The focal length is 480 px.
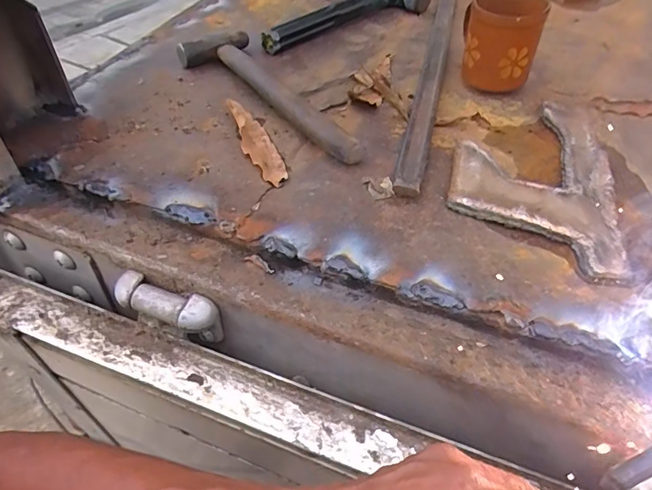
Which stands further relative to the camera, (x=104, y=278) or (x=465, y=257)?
(x=104, y=278)

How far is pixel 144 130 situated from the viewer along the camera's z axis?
0.48 m

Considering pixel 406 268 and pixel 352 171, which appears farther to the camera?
pixel 352 171

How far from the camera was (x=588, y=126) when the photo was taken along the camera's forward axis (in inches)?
19.03

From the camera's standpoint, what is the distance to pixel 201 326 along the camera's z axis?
0.36m

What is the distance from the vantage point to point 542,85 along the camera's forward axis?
55.2 centimetres

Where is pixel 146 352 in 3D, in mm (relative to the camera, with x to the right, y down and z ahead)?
(-140, 84, 370)

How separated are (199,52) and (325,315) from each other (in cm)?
39.2

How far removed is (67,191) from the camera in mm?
423

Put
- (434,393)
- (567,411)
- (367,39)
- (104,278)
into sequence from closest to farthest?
(567,411) < (434,393) < (104,278) < (367,39)

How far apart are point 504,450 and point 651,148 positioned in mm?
339

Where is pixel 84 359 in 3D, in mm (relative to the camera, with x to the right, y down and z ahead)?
(-192, 91, 378)

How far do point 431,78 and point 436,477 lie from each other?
43.5 centimetres

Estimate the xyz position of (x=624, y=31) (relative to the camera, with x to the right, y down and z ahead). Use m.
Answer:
(0.422, -0.303, 0.674)

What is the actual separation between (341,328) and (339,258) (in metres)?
0.05

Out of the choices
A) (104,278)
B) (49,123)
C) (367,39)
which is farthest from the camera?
(367,39)

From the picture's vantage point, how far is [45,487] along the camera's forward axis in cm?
28.2

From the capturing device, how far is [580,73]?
58.1 cm

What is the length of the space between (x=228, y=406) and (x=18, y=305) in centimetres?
20.9

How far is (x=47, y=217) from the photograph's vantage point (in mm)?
406

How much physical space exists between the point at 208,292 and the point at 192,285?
14mm

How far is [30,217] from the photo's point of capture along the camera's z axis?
408 millimetres

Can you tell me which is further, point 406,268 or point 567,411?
point 406,268
